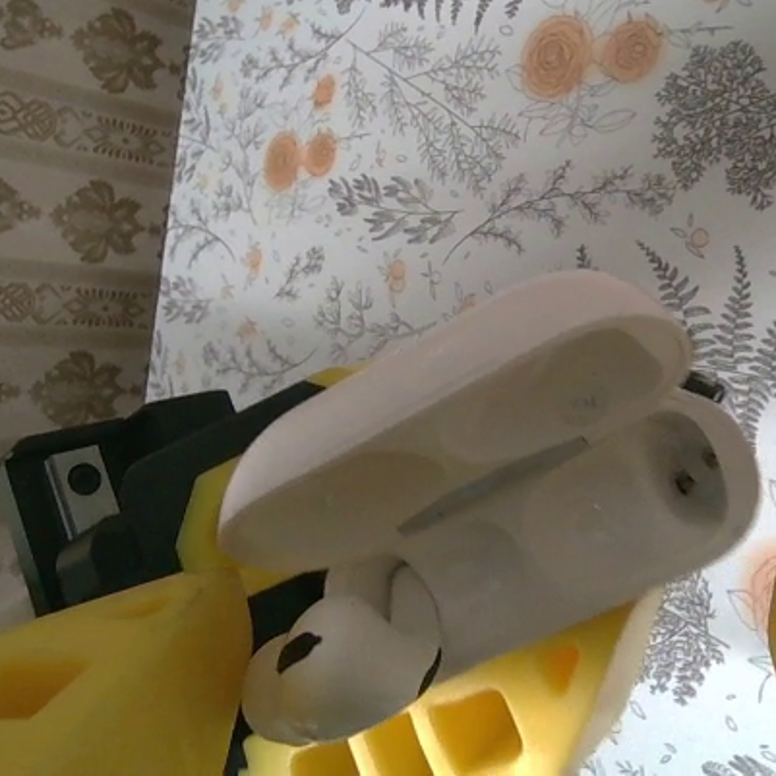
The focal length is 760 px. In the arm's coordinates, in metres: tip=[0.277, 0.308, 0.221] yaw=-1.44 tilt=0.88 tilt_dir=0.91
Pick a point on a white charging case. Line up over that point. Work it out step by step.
White charging case: at (515, 467)
Where the gripper would land: (510, 598)
Error right in the picture ≈ 0.004 m
Error up in the picture ≈ 0.017 m
Picture right, in the arm's axes = (cos(yaw), sin(yaw)) = (cos(-1.44), sin(-1.44)) = (0.130, -0.991)
Picture up, in the arm's axes = (-sin(yaw), cos(yaw)) = (0.991, 0.130)
Move = error right × picture right + error up × picture up = 0.004 × (0.130, -0.991) + 0.017 × (0.991, 0.130) = (0.017, -0.002) m
Target = tip + move = (0.277, 0.308) + (0.017, -0.002) = (0.294, 0.306) m
Distance to move = √(0.017² + (-0.002)²) = 0.017 m
Lined up to begin with (within 0.02 m)? 0.017 < 0.02, so yes
